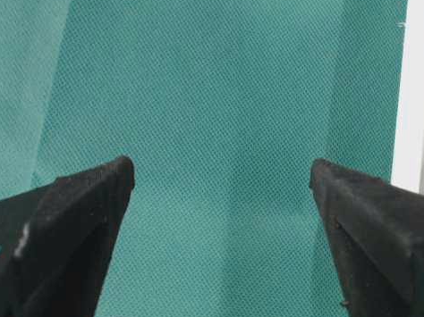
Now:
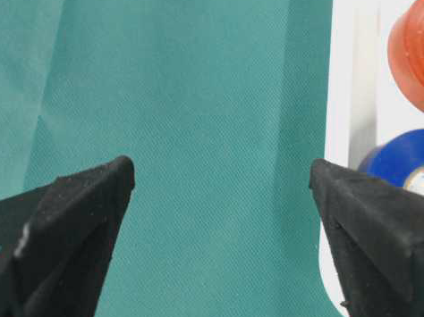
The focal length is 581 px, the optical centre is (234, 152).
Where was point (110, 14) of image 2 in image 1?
[123, 40]
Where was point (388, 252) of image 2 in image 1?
on the gripper
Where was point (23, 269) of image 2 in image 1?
on the gripper
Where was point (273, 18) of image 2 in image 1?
[321, 46]
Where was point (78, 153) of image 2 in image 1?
hidden
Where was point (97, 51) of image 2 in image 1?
[106, 88]
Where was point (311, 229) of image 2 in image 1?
hidden
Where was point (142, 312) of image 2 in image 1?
out of view
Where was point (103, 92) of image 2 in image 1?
[112, 141]
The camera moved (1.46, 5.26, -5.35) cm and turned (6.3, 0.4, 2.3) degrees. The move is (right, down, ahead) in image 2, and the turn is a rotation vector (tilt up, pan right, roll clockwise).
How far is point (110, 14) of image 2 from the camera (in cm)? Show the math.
Same point in image 1: (123, 40)
Lens distortion: small
Without the rotation = (123, 40) rotated by (-6.3, -0.4, -2.3) degrees = (117, 110)
Parallax in y = 110 − 14 = 96 px
Pixels from centre = 110 − 152 = -42 px
Depth = (focal length × move down − pixels from centre × move ahead) / parallax = (581 × 5.26 − (-42) × (-5.35)) / 96 = (3056.06 − 224.7) / 96 = 2831.36 / 96 = 29.5 cm
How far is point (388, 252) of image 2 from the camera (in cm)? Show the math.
Same point in image 1: it moves with the camera, so can't triangulate
Depth by eye ≈ 10.5 cm
